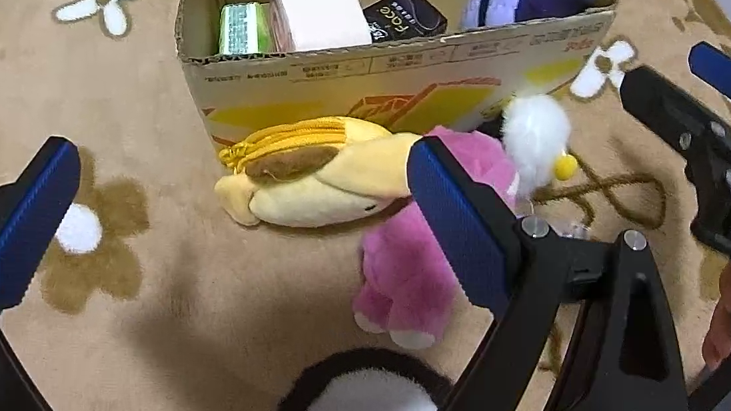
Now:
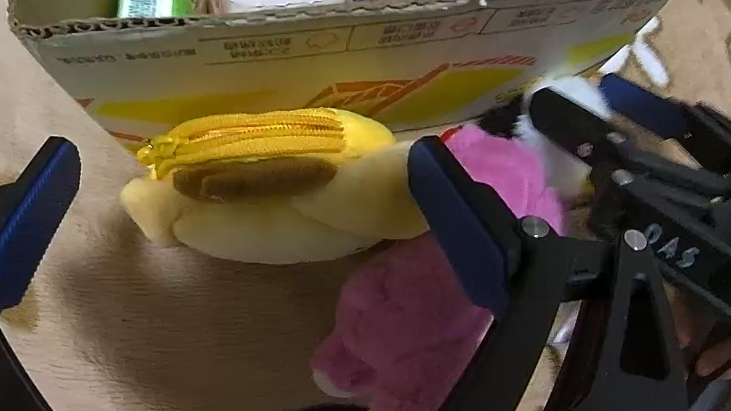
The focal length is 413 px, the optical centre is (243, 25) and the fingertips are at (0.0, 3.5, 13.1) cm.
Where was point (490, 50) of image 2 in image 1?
[462, 74]
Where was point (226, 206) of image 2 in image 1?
[280, 186]
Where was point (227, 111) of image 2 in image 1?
[280, 123]
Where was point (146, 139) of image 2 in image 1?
[232, 143]
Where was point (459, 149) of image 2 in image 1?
[454, 148]
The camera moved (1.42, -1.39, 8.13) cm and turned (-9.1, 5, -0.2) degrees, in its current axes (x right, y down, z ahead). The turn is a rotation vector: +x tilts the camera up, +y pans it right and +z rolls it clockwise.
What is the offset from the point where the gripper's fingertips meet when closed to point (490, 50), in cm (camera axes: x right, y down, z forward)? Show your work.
Same point in image 1: (462, 74)
Lens distortion: large, but it has little effect on this depth
Without the rotation = (462, 74) rotated by (9.1, -5, 0.2) degrees = (417, 8)
Disparity in x = 417 - 490 = -73 px
Pixels from centre = 417 - 243 = 174 px
Depth = (focal length × move right - pixels from centre × move ahead) / disparity = (413 × 1.42 - 174 × 8.13) / (-73) = (586.46 - 1414.62) / (-73) = -828.16 / (-73) = 11.3 cm
Right of the camera ≈ 7.8 cm
Down from the camera ≈ 0.8 cm
Offset = (right, down, depth) - fingertips = (7.8, 0.8, 11.3) - (0.0, 3.5, 13.1) = (7.8, -2.7, -1.8) cm
Is that point where the fingertips would close? no
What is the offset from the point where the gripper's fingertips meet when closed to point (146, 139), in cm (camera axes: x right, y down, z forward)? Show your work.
Same point in image 1: (232, 143)
Lens distortion: small
Without the rotation = (232, 143) rotated by (9.1, -5, 0.2) degrees = (196, 75)
Disparity in y = 75 - 139 = -64 px
Pixels from centre = 75 - 25 = 50 px
Depth = (focal length × move down - pixels from centre × move ahead) / disparity = (413 × (-1.39) - 50 × 8.13) / (-64) = (-574.07 - 406.5) / (-64) = -980.57 / (-64) = 15.3 cm
Right of the camera ≈ -3.8 cm
Down from the camera ≈ 4.4 cm
Offset = (right, down, depth) - fingertips = (-3.8, 4.4, 15.3) - (0.0, 3.5, 13.1) = (-3.8, 0.9, 2.2) cm
Is that point where the fingertips would close? no
